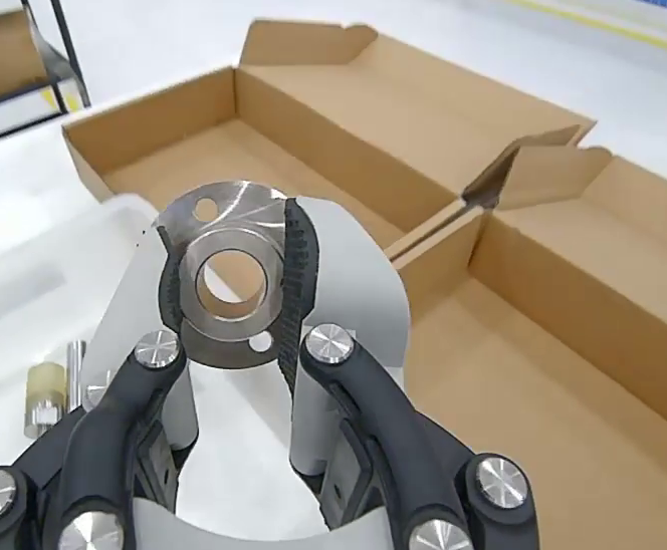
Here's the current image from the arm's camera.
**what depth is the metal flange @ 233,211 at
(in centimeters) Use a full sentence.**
The estimated depth of the metal flange @ 233,211 from the camera is 11.9 centimeters.

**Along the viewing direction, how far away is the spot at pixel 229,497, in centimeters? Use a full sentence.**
The range from the camera to the spot at pixel 229,497 is 30.7 centimeters.

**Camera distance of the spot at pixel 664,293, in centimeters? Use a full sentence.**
The image puts the spot at pixel 664,293 at a depth of 36.7 centimeters.

